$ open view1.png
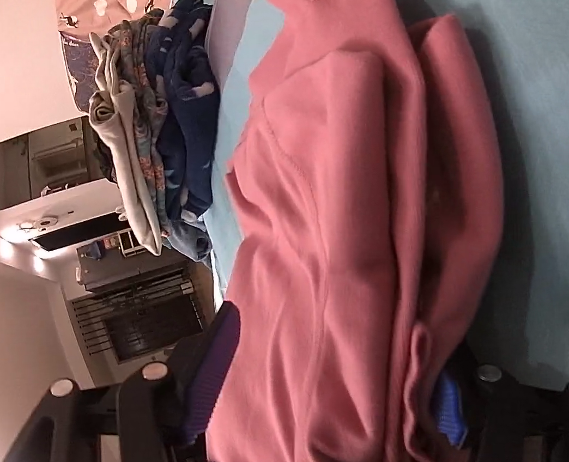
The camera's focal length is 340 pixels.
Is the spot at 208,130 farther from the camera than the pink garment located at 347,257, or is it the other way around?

the spot at 208,130

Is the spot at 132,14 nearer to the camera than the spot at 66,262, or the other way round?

the spot at 132,14

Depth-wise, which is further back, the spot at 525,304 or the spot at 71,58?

the spot at 71,58

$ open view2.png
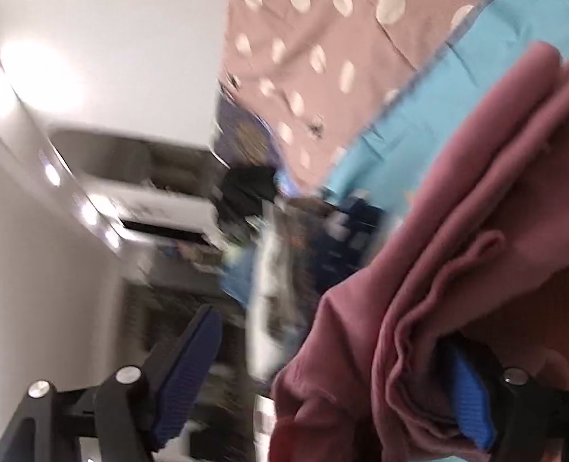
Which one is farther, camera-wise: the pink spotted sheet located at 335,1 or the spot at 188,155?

the spot at 188,155

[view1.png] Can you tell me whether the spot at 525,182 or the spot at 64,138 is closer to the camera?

the spot at 525,182

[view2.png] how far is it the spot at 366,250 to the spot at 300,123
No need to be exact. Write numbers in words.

sixty-two centimetres

